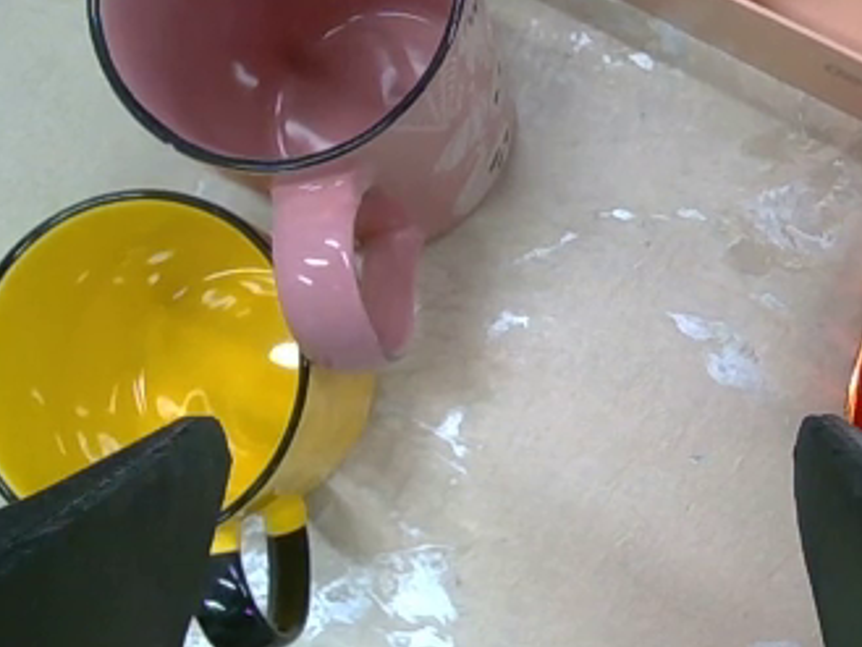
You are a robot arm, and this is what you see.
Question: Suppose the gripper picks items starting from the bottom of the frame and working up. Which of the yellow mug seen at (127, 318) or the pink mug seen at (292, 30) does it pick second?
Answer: The pink mug.

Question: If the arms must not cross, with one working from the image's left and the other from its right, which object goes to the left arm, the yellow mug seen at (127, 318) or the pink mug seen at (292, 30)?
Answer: The yellow mug.

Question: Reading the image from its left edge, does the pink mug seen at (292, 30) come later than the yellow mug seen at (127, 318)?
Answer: Yes.

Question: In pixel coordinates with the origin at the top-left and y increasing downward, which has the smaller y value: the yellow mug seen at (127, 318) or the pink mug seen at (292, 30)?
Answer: The pink mug.

